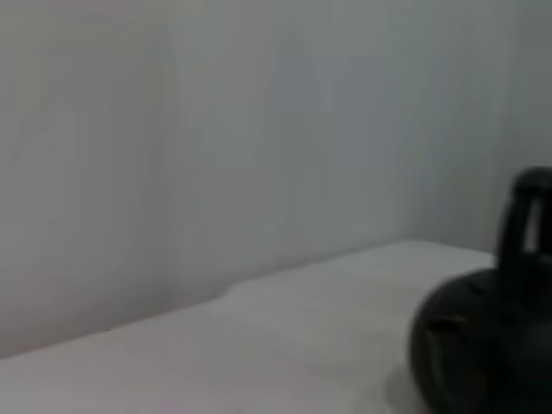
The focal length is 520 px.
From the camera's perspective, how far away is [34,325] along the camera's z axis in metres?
0.465

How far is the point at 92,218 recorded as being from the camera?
0.477 meters

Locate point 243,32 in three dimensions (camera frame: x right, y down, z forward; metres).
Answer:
(-0.027, -0.182, 0.541)

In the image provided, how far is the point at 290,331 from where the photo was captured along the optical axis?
0.493 m

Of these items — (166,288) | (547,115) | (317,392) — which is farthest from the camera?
(547,115)

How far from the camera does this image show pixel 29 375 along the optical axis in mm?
413

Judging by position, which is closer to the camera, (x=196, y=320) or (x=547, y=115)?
(x=196, y=320)

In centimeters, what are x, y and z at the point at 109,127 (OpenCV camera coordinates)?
(-14.3, -7.3, 46.9)

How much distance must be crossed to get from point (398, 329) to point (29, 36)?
41.0cm

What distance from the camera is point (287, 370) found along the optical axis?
42.7 cm

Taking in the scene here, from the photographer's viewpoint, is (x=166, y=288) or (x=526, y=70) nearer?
(x=166, y=288)

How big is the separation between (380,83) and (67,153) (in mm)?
410

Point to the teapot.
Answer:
(483,346)

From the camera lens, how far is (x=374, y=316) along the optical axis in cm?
52.9

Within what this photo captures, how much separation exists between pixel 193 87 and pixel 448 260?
1.356 feet

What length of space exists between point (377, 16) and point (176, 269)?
397mm

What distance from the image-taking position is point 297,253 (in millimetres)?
651

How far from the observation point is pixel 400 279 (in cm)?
63.4
